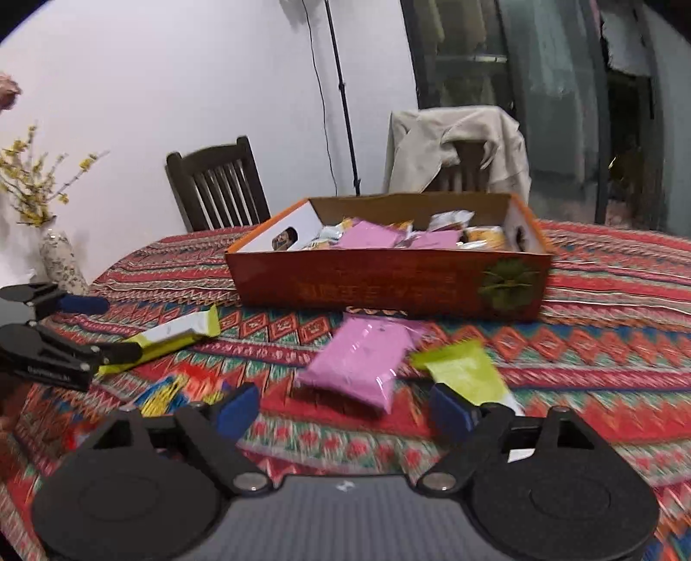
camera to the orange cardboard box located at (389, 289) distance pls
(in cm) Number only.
28.8
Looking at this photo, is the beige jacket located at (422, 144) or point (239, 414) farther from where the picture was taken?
beige jacket located at (422, 144)
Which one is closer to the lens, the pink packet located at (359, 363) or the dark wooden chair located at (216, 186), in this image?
pink packet
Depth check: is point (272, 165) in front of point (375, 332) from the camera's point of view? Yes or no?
No
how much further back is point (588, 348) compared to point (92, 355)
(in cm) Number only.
3.7
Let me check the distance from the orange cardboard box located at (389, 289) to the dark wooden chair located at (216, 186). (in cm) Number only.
87.9
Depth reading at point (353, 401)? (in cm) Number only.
22.1
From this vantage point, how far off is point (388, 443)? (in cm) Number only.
18.7
